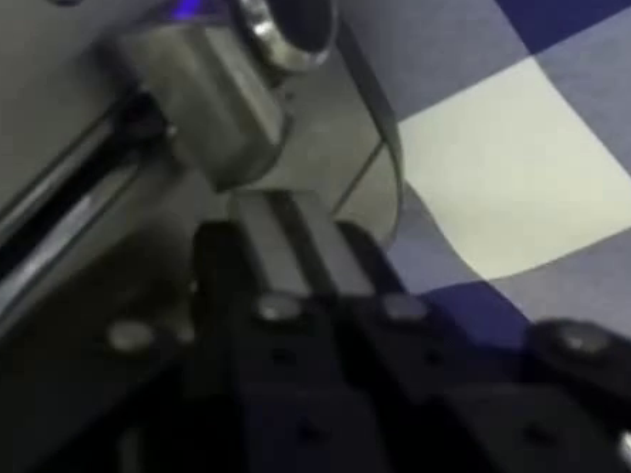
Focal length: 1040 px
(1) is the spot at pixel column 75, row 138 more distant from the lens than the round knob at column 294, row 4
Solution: Nope
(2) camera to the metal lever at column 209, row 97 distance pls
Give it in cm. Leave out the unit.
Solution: 16.4
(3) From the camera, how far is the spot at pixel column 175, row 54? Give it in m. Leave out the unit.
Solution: 0.161
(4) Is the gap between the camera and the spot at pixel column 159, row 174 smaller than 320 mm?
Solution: Yep
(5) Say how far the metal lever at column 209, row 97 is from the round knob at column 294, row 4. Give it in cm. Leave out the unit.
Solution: 3.0
